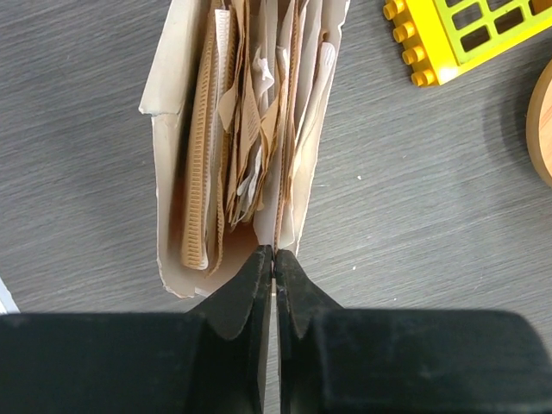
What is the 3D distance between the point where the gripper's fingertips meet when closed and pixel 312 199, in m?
0.140

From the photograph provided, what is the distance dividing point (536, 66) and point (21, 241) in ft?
1.327

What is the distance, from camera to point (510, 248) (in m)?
0.298

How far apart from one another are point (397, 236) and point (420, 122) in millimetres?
89

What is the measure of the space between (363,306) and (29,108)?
11.57 inches

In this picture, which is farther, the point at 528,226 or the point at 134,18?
the point at 528,226

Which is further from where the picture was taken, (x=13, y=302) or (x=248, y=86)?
(x=13, y=302)

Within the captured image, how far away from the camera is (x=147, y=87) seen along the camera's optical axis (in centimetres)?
13.4

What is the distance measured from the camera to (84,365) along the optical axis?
3.1 cm

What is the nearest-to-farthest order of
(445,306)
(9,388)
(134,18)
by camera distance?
1. (9,388)
2. (134,18)
3. (445,306)

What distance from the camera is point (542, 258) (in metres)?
0.301

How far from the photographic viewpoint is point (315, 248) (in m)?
0.294

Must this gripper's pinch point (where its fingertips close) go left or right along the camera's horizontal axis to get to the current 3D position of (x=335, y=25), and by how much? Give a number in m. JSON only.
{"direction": "right", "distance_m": 0.025}

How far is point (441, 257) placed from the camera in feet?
0.979

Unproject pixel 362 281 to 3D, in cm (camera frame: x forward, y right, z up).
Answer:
(30.2, 7.1, -6.1)

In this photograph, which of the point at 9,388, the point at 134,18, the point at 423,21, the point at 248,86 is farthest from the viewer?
the point at 134,18

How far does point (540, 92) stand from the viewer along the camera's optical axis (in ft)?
0.782

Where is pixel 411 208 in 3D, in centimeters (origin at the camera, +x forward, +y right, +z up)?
(28.8, 10.5, -0.1)

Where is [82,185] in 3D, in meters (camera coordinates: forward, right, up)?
(0.278, -0.144, 0.016)

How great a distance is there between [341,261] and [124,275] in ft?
0.568

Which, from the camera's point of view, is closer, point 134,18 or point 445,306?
point 134,18

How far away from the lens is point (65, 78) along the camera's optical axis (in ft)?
0.849

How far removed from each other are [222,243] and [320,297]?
0.083 m

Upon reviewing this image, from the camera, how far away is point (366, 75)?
0.861 ft

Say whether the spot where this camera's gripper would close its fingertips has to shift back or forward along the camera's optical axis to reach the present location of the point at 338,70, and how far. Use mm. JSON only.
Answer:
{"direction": "forward", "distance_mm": 112}

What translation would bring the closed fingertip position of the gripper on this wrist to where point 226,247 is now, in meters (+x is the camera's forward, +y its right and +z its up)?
(0.020, -0.021, 0.000)

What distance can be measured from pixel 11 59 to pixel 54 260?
14.9 cm
